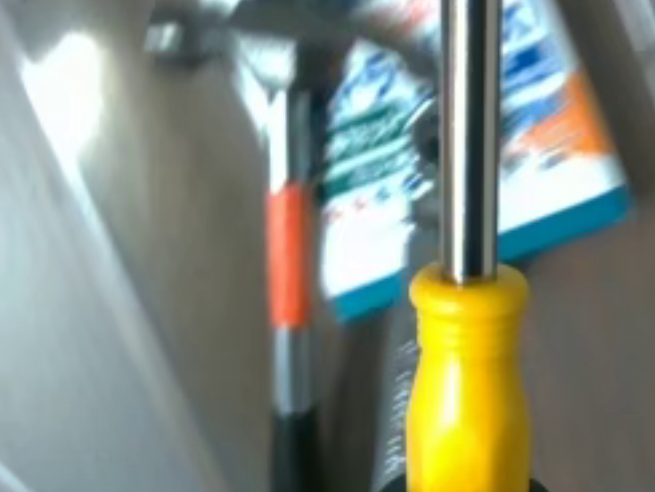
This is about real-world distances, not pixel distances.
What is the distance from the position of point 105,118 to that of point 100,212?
1.03 inches

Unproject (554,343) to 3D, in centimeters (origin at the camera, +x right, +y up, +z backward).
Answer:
(6.3, -2.7, -23.3)

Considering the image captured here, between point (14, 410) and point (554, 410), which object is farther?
point (14, 410)

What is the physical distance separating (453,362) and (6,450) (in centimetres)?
22.4

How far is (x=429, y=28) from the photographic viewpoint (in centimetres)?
20.0

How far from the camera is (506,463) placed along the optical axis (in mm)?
82

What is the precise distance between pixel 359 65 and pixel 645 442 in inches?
5.08

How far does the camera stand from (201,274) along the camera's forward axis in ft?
0.82

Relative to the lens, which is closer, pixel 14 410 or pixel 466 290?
pixel 466 290

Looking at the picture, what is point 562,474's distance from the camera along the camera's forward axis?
0.24 meters

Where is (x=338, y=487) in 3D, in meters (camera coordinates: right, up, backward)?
(0.004, -0.070, -0.250)

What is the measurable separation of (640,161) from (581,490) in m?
0.09

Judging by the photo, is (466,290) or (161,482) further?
(161,482)

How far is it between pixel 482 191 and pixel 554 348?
16.3 centimetres

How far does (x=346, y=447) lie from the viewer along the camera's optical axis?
24.8 centimetres

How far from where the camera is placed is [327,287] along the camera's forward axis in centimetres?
21.9

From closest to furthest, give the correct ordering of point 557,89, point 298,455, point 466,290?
point 466,290
point 557,89
point 298,455

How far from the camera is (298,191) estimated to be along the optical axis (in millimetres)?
210

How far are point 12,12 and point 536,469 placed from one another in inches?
7.56

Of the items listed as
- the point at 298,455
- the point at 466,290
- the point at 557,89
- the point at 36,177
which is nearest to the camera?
the point at 466,290

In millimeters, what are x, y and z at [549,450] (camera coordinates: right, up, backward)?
(63, -58, -237)

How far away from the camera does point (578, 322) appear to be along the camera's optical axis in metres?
0.23

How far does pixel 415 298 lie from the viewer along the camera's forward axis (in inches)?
3.24
